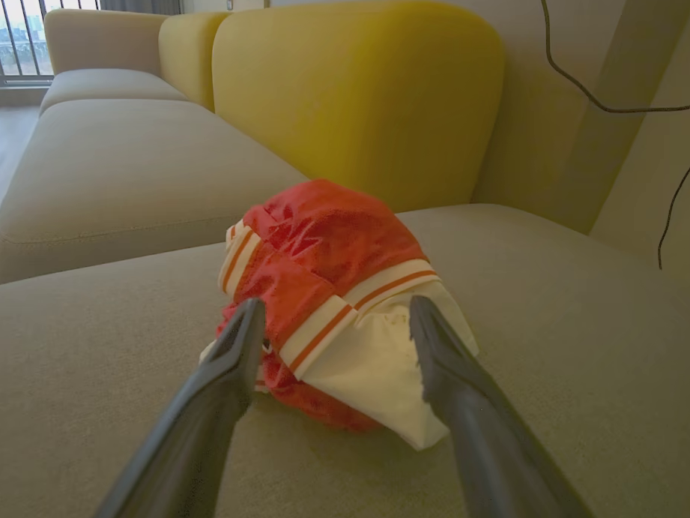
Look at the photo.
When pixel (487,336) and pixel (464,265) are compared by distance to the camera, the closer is pixel (487,336).
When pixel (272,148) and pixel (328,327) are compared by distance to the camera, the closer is pixel (328,327).
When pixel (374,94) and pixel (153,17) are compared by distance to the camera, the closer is pixel (374,94).
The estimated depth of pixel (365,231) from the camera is 23.9 cm.
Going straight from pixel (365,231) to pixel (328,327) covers 7.8 cm.
